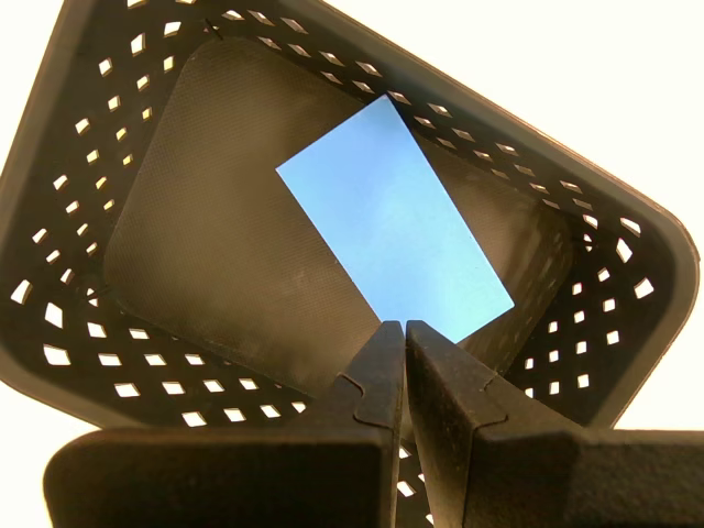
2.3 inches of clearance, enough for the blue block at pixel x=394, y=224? Yes
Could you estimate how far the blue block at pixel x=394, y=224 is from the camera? 15.7 centimeters
